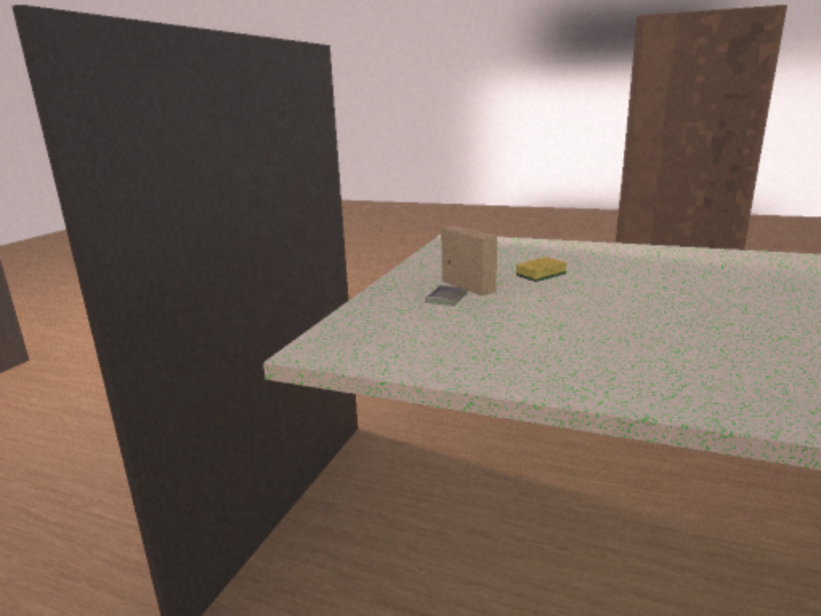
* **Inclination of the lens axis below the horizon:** 20°
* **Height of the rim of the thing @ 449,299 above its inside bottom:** 8 millimeters
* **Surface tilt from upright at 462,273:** 0°
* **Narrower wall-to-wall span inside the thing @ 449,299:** 50 millimeters
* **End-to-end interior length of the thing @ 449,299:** 65 millimeters
